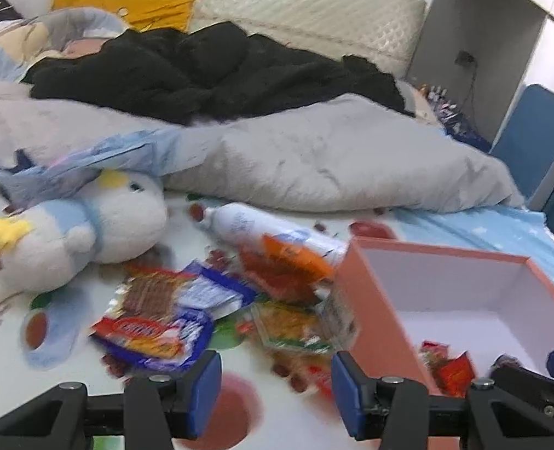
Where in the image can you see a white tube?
(273, 231)

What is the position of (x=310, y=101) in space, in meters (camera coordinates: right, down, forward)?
(0.077, -0.292, 0.936)

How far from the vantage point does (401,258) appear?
0.514 metres

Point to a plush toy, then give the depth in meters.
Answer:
[81, 236], 0.412 meters

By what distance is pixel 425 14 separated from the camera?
1.921 metres

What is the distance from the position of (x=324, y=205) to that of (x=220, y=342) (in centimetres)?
34.8

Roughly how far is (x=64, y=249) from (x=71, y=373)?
0.436 ft

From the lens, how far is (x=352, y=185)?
2.395 ft

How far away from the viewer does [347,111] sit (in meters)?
0.948

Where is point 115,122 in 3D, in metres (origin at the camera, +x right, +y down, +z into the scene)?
(-0.282, -0.185, 0.669)

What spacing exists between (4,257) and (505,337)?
2.366 ft

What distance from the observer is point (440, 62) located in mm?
2092

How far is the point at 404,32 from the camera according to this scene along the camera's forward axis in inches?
76.88

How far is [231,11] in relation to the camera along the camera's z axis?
1.744m

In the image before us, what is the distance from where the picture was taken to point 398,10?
6.177 feet

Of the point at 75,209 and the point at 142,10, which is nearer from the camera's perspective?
the point at 75,209

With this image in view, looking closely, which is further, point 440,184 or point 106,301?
point 440,184

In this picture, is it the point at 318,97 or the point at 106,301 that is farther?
the point at 318,97

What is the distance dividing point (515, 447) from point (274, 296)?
462 mm
